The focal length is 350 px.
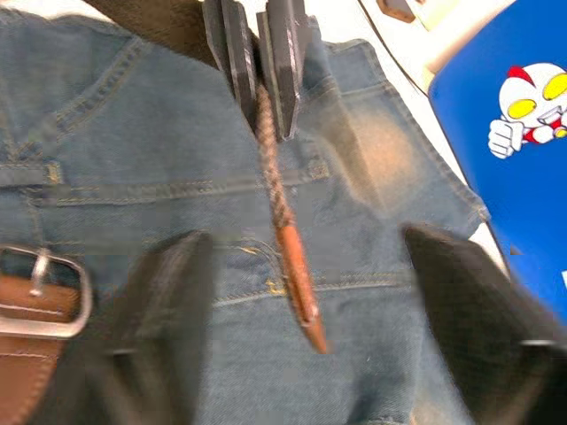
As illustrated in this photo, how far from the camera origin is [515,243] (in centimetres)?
38.9

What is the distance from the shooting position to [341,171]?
32.6 centimetres

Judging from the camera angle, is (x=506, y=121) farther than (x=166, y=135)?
Yes

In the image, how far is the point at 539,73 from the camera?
1.217ft

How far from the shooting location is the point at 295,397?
21.0 centimetres

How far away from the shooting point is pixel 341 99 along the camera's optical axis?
0.376 metres

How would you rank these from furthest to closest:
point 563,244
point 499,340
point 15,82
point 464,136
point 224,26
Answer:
point 464,136 > point 563,244 > point 15,82 > point 224,26 > point 499,340

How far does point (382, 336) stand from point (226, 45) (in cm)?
22.6

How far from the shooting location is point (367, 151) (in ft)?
1.185

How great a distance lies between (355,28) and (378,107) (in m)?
0.140

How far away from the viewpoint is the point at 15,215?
17.8 cm

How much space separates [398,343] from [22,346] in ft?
0.756

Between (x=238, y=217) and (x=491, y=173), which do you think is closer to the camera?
(x=238, y=217)

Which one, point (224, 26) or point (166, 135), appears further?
point (166, 135)

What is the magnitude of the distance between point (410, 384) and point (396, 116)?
0.294 m

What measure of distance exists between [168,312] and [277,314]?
0.174 m

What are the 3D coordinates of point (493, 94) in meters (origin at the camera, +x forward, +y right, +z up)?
(0.410, 0.252, 0.136)

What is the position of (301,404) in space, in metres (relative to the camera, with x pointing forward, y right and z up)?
(0.210, 0.011, -0.119)

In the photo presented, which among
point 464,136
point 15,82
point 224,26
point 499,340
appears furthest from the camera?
point 464,136

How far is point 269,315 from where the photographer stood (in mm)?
224

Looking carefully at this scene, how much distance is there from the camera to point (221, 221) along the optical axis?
238 mm

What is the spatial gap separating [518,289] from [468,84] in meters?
0.454

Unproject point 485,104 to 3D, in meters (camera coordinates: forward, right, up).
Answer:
(0.419, 0.246, 0.127)
